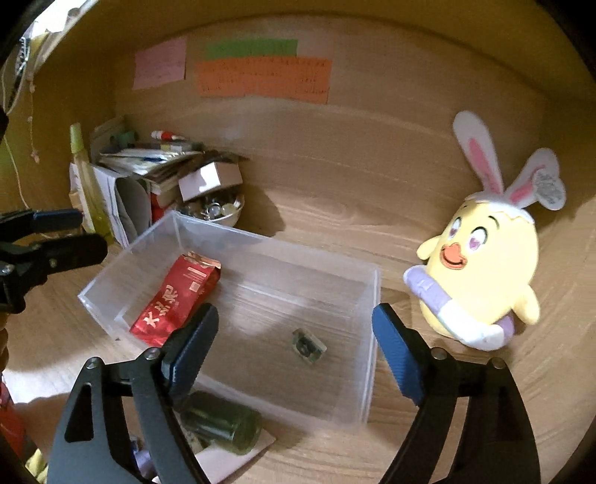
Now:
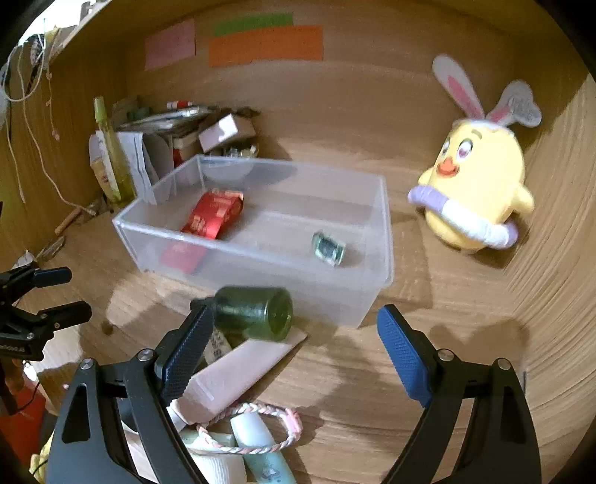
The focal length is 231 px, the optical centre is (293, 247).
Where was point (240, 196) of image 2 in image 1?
[217, 266]
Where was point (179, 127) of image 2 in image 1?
[156, 172]
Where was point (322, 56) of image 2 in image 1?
[327, 98]
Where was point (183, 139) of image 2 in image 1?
[161, 185]
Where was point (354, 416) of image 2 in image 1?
out of view
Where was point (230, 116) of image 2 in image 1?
[213, 165]
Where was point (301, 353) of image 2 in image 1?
[269, 454]
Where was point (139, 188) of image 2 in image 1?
[114, 229]
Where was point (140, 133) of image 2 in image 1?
[113, 176]
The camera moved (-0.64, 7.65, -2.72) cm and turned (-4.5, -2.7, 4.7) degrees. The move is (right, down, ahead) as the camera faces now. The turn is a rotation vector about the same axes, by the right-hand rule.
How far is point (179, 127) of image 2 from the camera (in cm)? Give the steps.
Same point in image 1: (156, 172)
Lens distortion: too large to triangulate
Depth ≈ 29.0 cm
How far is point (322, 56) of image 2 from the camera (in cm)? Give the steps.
Same point in image 1: (327, 98)
Lens distortion: too large to triangulate
Depth ≈ 25.9 cm
